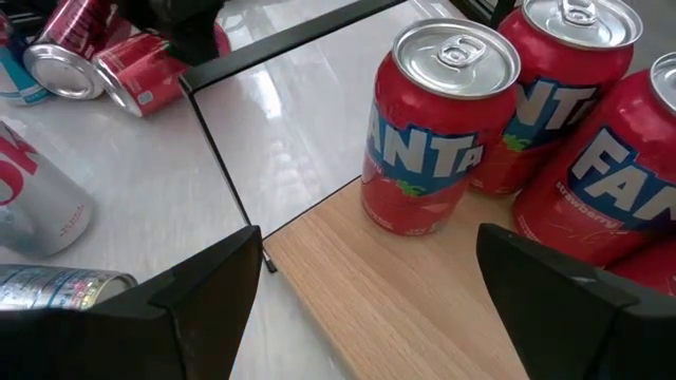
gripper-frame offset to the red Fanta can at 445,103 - right 34 mm, up 39 mm and forward 49 mm
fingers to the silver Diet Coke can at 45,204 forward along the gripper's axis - 118 mm
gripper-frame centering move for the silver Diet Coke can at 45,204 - left 208 mm and down 35 mm
